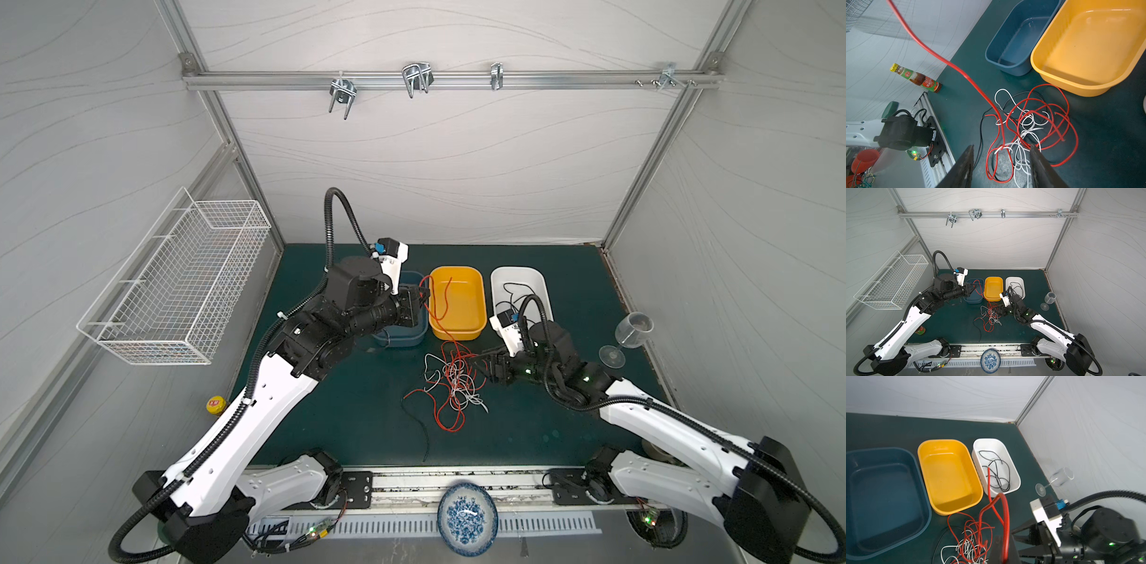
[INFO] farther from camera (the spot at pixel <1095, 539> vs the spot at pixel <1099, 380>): the spot at pixel <1099, 380>
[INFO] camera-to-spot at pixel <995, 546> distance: 80 millimeters
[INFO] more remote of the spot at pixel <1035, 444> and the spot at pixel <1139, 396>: the spot at pixel <1035, 444>
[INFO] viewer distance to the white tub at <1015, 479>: 563 millimeters
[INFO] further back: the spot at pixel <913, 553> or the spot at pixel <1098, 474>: the spot at pixel <1098, 474>
